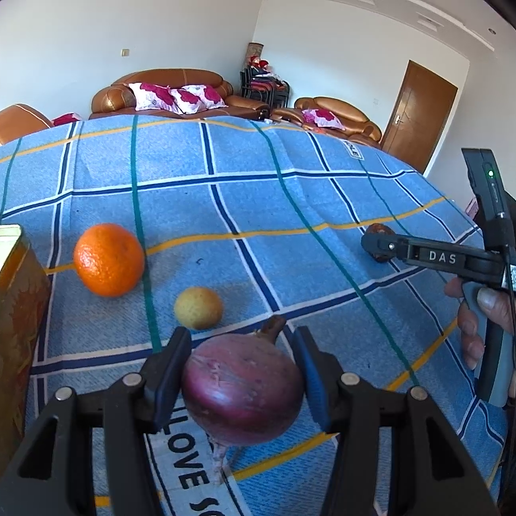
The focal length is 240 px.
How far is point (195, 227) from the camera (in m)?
0.194
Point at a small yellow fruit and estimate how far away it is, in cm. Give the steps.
Position in the image: (199, 309)
Edges: (174, 303), (222, 313)
Span in pixels = √((222 − 174)² + (313 − 303)²) = 49 px
Actual span ≈ 2.7 cm
Distance = focal length × actual span / span in pixels = 240 × 2.7 / 49 = 13.2 cm
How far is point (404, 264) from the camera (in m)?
0.226
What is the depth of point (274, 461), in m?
0.093
